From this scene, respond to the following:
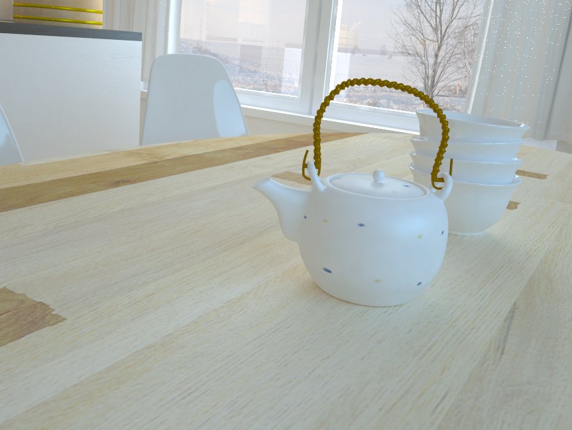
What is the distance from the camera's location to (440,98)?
10.2ft

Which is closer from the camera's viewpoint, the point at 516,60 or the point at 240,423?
the point at 240,423

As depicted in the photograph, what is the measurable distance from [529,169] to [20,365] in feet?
3.95

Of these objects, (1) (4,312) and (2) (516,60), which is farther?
(2) (516,60)

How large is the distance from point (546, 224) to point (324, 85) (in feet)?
8.64

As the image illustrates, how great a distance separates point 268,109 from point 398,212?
316 centimetres

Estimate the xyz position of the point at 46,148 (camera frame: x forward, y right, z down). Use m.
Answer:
(2.35, -0.98, -0.27)

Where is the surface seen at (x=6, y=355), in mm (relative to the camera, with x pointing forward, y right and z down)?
(430, -205, 102)

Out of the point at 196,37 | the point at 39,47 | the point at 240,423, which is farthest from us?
the point at 196,37

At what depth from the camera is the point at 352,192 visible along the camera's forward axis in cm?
54

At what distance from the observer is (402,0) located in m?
3.11

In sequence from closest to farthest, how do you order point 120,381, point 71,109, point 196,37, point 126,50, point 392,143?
point 120,381, point 392,143, point 71,109, point 126,50, point 196,37

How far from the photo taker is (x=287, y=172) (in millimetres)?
1101

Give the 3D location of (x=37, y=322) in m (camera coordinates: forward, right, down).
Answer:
(0.48, -0.20, 0.09)

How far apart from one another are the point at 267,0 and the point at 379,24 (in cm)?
76

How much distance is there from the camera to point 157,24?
376cm

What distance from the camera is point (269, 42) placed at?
358 cm

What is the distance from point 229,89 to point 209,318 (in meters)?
1.50

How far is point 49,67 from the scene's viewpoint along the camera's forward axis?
2268 mm

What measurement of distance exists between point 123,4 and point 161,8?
358mm

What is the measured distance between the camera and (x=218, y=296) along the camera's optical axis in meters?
0.56

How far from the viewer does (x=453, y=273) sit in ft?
2.21

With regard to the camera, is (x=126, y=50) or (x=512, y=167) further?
(x=126, y=50)
